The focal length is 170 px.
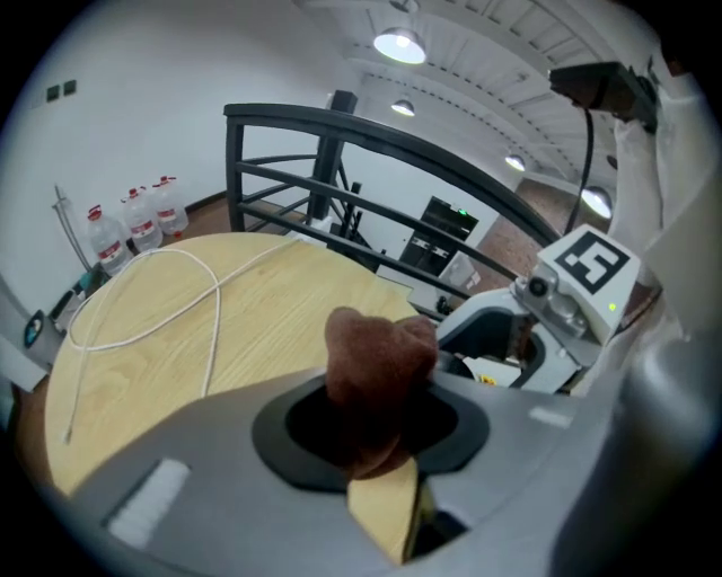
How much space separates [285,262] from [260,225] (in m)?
0.700

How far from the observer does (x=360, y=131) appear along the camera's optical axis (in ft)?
1.173

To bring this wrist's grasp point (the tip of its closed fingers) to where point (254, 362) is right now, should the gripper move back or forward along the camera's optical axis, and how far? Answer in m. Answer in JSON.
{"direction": "forward", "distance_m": 0.065}

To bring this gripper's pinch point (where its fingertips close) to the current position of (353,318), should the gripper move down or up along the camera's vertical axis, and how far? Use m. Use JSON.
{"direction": "up", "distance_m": 0.033}

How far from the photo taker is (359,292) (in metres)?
0.266

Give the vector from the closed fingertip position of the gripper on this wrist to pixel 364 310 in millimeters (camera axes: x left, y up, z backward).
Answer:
(3, 6, -136)

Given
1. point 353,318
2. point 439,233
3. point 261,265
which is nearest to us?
point 353,318

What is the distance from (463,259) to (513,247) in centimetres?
132.8

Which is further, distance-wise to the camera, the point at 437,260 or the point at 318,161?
the point at 437,260

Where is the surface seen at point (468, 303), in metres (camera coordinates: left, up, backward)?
(-0.108, -0.026, -0.155)

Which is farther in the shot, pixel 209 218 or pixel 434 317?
pixel 209 218

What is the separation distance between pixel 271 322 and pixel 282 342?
0.032 m

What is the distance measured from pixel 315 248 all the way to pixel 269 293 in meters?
0.119

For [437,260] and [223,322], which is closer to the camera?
[223,322]

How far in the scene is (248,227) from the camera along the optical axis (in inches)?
30.48

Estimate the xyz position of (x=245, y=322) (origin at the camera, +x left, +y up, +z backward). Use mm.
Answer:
(159, -61, -203)

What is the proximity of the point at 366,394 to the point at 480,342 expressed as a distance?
0.138 meters

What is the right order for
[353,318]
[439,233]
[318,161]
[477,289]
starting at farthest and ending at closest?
1. [477,289]
2. [318,161]
3. [439,233]
4. [353,318]

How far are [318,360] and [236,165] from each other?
71.8 cm

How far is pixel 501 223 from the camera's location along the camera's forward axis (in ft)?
11.374

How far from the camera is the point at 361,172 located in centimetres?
331.0

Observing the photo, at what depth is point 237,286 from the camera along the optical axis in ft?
0.759

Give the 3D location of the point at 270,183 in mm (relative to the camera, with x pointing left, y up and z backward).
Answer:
(971, 1016, -1545)

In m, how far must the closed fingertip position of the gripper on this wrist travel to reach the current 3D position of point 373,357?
0.040

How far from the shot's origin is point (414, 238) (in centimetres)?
398.3

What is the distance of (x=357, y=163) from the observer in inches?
125.82

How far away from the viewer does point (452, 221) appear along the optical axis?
3.850m
